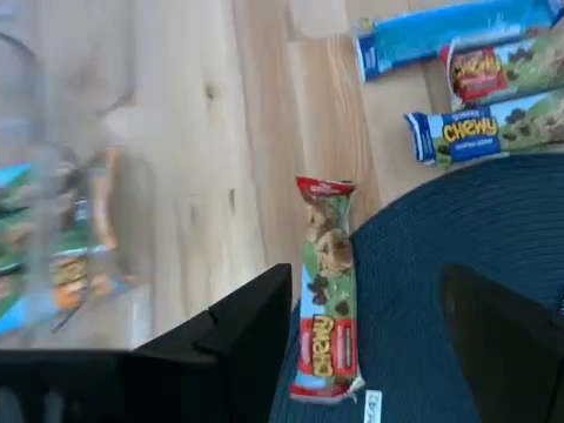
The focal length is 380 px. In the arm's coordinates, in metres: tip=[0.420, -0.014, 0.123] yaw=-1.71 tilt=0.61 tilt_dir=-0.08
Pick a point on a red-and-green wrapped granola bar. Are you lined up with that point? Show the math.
Red-and-green wrapped granola bar: pixel (330, 288)
Spot straight below the gripper: (361, 301)
Error right in the image ≈ -0.017 m
Error up in the image ≈ 0.007 m
Image right, in the arm's axes = (cos(yaw), sin(yaw)) = (cos(-1.71), sin(-1.71)) = (-0.139, -0.990)
Image up, in the arm's axes = (-sin(yaw), cos(yaw)) = (0.990, -0.139)
Move = error right × image right + error up × image up = -0.017 × (-0.139, -0.990) + 0.007 × (0.990, -0.139) = (0.009, 0.016) m
New position = tip + move = (0.420, -0.014) + (0.009, 0.016) = (0.429, 0.002) m
Distance to move = √(0.009² + 0.016²) = 0.018 m
Lined up (within 0.02 m)? 0.018 < 0.02, so yes
